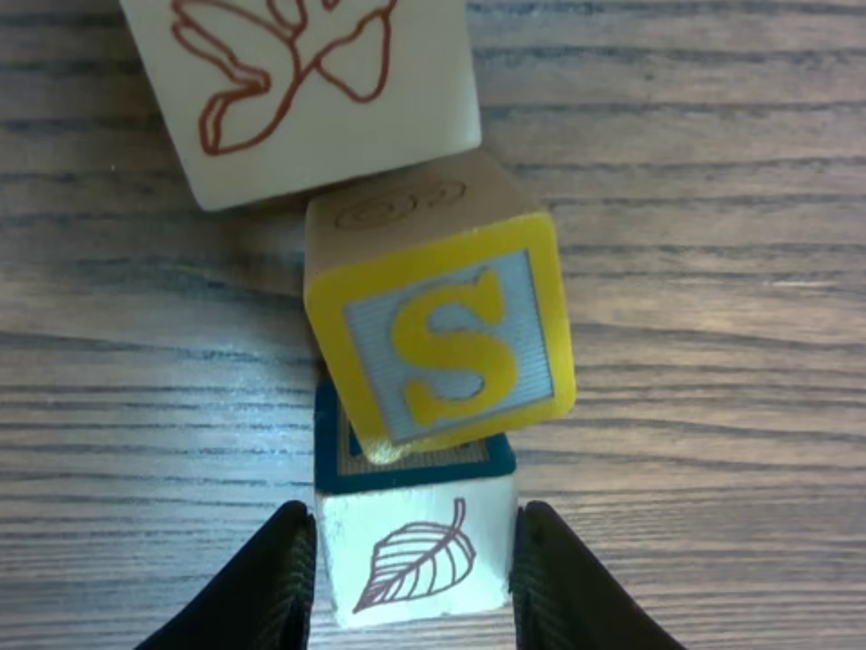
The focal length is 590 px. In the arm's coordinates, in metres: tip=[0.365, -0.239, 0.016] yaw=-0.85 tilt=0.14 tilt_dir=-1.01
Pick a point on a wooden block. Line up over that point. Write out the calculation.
Wooden block: pixel (316, 91)
Where the gripper would land: (402, 533)
Gap right in the image ≈ -0.011 m
Gap up in the image ≈ 0.068 m
Image right, in the arm's axes = (cos(yaw), sin(yaw)) = (cos(-0.85), sin(-0.85)) = (0.660, -0.751)
Image up, in the arm's axes = (-sin(yaw), cos(yaw)) = (0.751, 0.660)
Move = gap right × image right + gap up × image up = -0.011 × (0.660, -0.751) + 0.068 × (0.751, 0.660) = (0.044, 0.053) m
New position = tip + move = (0.365, -0.239) + (0.044, 0.053) = (0.409, -0.186) m
Length of the move = √(0.044² + 0.053²) = 0.069 m
Lined up before moving (within 0.02 m)? 0.069 ≥ 0.02, so no
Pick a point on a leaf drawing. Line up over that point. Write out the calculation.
Leaf drawing: pixel (424, 557)
Where the gripper would land: (402, 533)
Gap right in the image ≈ 0.002 m
Gap up in the image ≈ 0.002 m
Image right, in the arm's axes = (cos(yaw), sin(yaw)) = (cos(-0.85), sin(-0.85)) = (0.660, -0.751)
Image up, in the arm's axes = (-sin(yaw), cos(yaw)) = (0.751, 0.660)
Move = gap right × image right + gap up × image up = 0.002 × (0.660, -0.751) + 0.002 × (0.751, 0.660) = (0.003, 0.000) m
New position = tip + move = (0.365, -0.239) + (0.003, 0.000) = (0.368, -0.239) m
Length of the move = √(0.003² + 0.000²) = 0.003 m
Lined up before moving (within 0.02 m)? 0.003 < 0.02, so yes
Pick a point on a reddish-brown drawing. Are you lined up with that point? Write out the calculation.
Reddish-brown drawing: pixel (323, 37)
Where the gripper would land: (402, 533)
Gap right in the image ≈ -0.010 m
Gap up in the image ≈ 0.072 m
Image right, in the arm's axes = (cos(yaw), sin(yaw)) = (cos(-0.85), sin(-0.85)) = (0.660, -0.751)
Image up, in the arm's axes = (-sin(yaw), cos(yaw)) = (0.751, 0.660)
Move = gap right × image right + gap up × image up = -0.010 × (0.660, -0.751) + 0.072 × (0.751, 0.660) = (0.047, 0.055) m
New position = tip + move = (0.365, -0.239) + (0.047, 0.055) = (0.412, -0.184) m
Length of the move = √(0.047² + 0.055²) = 0.072 m
Lined up (within 0.02 m)? 0.072 ≥ 0.02, so no
